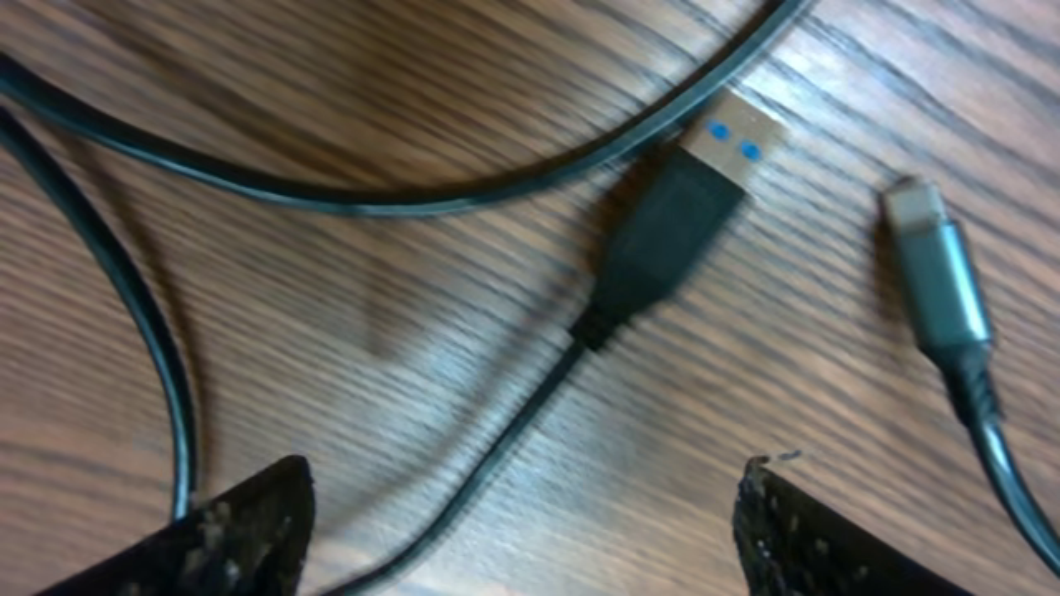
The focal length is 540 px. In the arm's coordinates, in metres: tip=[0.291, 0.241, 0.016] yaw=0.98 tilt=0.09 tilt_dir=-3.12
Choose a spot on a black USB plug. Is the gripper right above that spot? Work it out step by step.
Black USB plug: at (693, 197)
Going straight down, the gripper lands at: (534, 410)
Error right in the picture ~ 0.026 m
Error up in the picture ~ 0.050 m
Picture right, in the arm's axes = (cos(yaw), sin(yaw)) = (cos(0.98), sin(0.98)) = (0.557, 0.830)
Picture up, in the arm's axes = (-sin(yaw), cos(yaw)) = (-0.830, 0.557)
Move = error right * picture right + error up * picture up = 0.026 * (0.557, 0.830) + 0.050 * (-0.830, 0.557) = (-0.027, 0.049) m
Target = tip + move = (0.291, 0.241) + (-0.027, 0.049) = (0.264, 0.290) m
Length of the move = sqrt((-0.027)**2 + 0.049**2) = 0.056 m
Lined up (within 0.02 m)? 0.056 >= 0.02, so no
